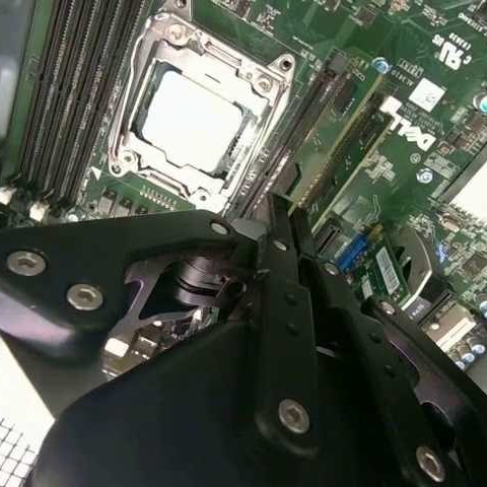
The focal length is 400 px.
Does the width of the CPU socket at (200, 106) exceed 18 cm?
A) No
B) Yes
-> A) No
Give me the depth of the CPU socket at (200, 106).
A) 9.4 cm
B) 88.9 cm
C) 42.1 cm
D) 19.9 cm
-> D) 19.9 cm
